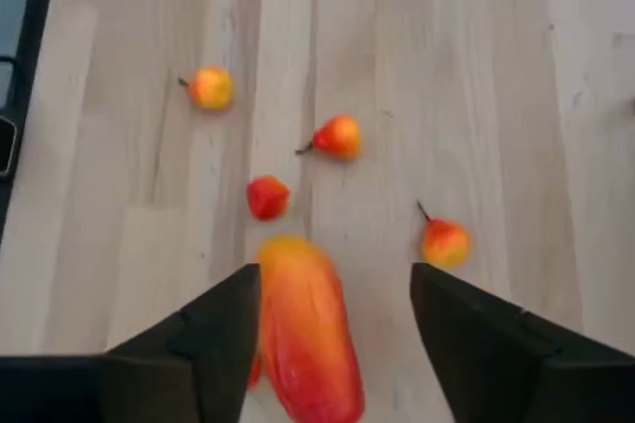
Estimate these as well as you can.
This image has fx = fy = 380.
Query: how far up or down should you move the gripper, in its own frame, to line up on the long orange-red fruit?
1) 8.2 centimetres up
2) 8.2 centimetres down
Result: 2
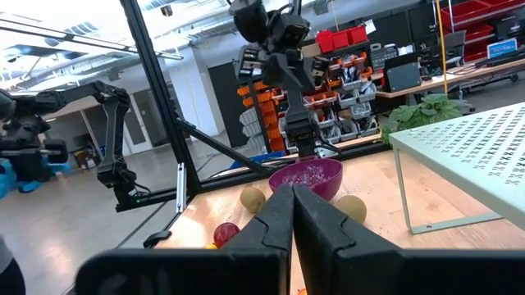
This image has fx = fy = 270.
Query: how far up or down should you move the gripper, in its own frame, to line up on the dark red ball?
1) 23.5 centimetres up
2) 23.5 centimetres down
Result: 2
